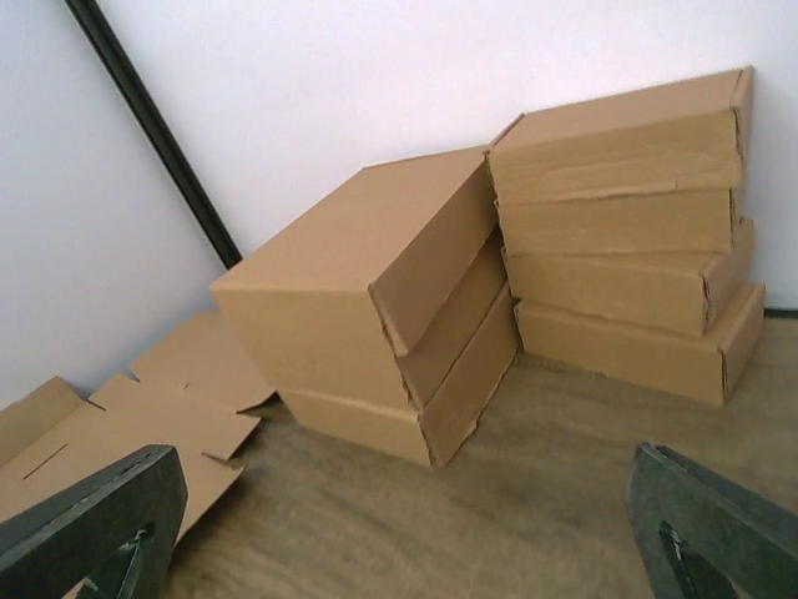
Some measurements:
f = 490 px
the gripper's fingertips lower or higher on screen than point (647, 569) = higher
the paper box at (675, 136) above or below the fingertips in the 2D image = above
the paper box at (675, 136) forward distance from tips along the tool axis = 279mm
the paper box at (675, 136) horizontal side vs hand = right
